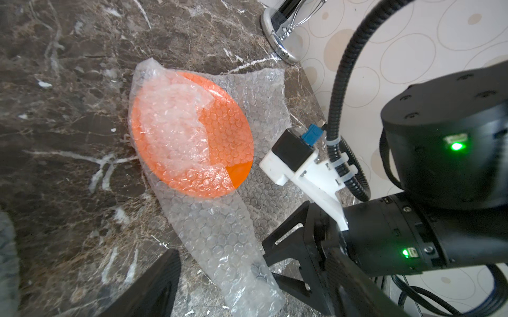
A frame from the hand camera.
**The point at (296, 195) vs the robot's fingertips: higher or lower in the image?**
higher

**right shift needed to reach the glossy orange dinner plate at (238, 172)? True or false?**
false

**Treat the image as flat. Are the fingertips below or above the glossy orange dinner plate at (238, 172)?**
below

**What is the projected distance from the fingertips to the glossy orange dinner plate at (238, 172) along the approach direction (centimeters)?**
13.9 cm

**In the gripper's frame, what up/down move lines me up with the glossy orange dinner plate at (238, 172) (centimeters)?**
down: 3.4 cm

